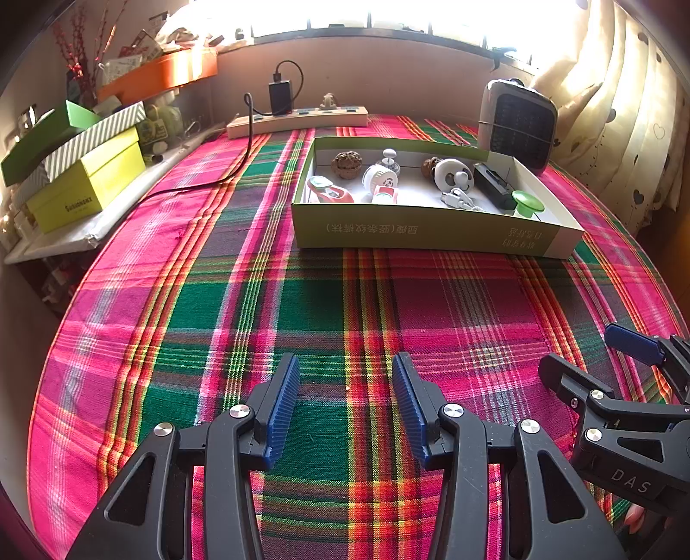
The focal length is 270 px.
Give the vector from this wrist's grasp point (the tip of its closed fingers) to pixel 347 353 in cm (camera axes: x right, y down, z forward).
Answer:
(0.2, -0.5, 0.1)

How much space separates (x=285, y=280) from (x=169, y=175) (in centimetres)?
30.2

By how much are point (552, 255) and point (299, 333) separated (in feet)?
0.693

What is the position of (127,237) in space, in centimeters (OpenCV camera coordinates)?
(-22.8, -5.8, 20.5)

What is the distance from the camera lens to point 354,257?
0.175 meters

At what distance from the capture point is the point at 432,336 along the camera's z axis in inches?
5.38

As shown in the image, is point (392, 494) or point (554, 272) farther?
point (554, 272)

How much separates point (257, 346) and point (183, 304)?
65 mm

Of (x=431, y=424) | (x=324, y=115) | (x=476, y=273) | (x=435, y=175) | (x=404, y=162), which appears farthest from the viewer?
(x=324, y=115)

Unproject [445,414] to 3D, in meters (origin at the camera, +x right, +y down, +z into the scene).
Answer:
(0.031, 0.038, 0.072)

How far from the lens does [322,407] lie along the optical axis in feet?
0.372

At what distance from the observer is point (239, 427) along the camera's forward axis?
0.068 metres

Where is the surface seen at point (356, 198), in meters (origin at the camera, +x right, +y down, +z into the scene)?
(0.010, -0.082, 0.221)

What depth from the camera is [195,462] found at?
60 mm

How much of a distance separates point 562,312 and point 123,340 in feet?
1.005

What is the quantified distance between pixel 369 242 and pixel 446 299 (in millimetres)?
63

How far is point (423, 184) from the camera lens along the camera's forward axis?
0.242m

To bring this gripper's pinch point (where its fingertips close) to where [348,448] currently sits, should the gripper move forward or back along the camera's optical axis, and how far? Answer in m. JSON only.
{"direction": "back", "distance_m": 0.029}

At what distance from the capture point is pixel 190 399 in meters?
0.112

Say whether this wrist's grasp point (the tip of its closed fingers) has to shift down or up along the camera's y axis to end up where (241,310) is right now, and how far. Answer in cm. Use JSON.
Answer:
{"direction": "up", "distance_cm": 2.4}

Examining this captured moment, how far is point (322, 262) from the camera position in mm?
173

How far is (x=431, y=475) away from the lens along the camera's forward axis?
0.298 ft

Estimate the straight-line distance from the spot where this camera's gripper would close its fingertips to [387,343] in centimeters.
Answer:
2.4

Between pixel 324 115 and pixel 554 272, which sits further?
pixel 324 115

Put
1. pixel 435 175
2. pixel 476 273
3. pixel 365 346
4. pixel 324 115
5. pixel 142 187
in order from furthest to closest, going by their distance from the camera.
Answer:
pixel 324 115
pixel 142 187
pixel 435 175
pixel 476 273
pixel 365 346

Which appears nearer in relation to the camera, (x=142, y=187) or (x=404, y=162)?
(x=404, y=162)

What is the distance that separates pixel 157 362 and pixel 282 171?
0.753 feet
